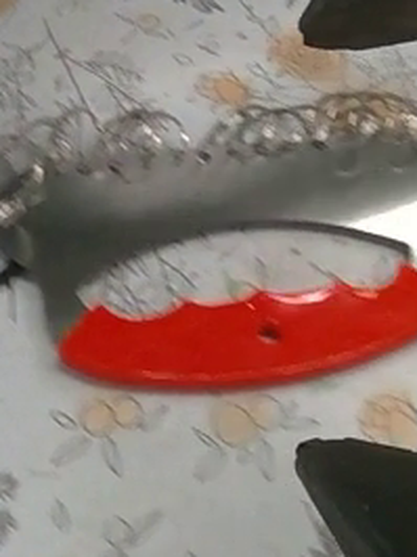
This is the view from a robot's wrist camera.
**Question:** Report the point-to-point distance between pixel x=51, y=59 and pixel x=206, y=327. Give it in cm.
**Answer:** 13.1

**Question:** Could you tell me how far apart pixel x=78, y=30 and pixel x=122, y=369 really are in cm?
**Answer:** 15.2

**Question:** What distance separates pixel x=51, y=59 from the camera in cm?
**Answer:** 30.2

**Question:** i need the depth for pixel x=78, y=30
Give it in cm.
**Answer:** 31.3

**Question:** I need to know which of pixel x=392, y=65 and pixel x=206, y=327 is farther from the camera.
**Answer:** pixel x=392, y=65

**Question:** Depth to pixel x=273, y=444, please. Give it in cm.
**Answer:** 22.0

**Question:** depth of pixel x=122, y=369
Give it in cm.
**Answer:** 22.5

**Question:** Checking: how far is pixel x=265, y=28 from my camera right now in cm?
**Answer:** 31.9

